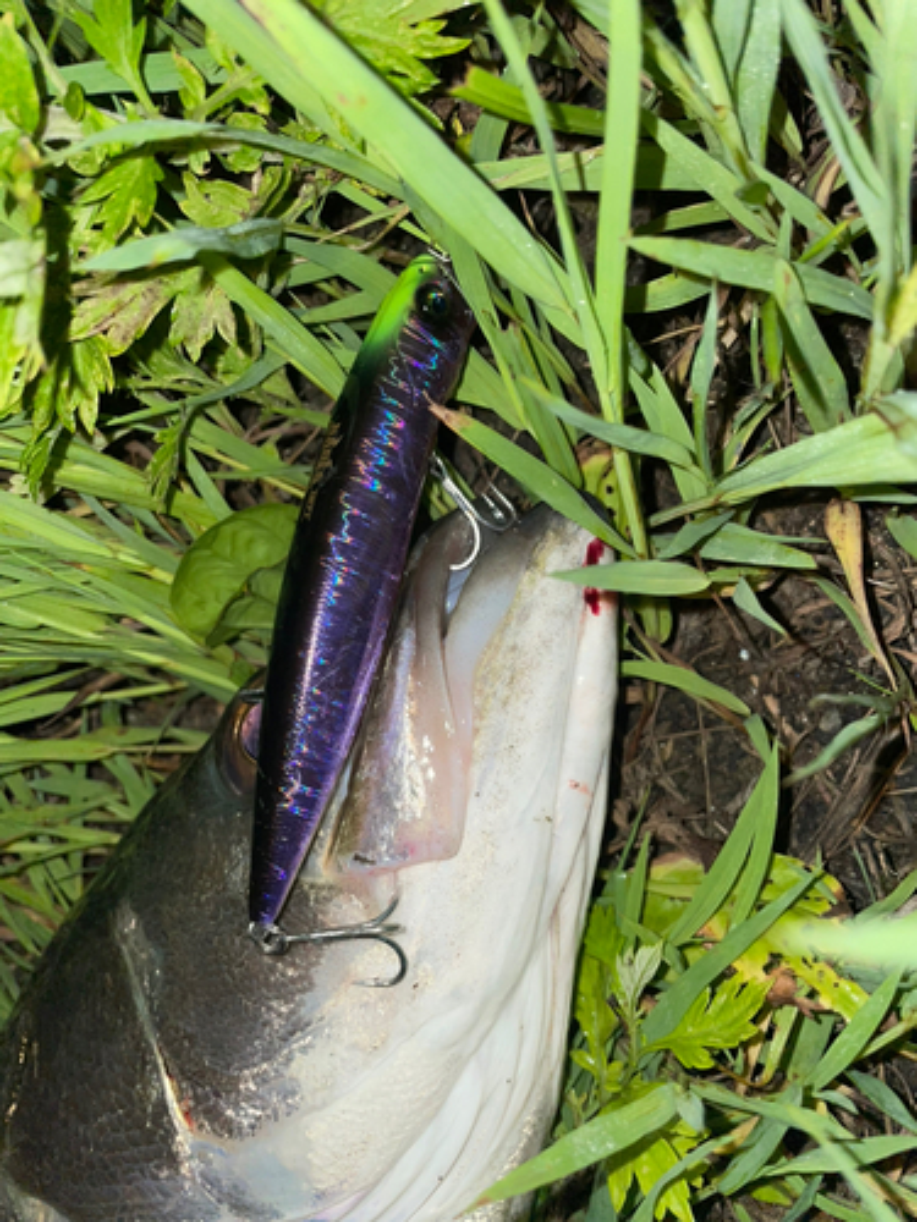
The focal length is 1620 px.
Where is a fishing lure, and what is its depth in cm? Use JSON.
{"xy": [348, 570], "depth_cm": 31.5}
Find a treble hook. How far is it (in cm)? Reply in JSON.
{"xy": [348, 932], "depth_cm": 31.8}
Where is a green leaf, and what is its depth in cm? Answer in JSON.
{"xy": [756, 272], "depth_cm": 29.3}
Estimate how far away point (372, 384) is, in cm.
32.2
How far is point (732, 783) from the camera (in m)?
0.39
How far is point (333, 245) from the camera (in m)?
0.35
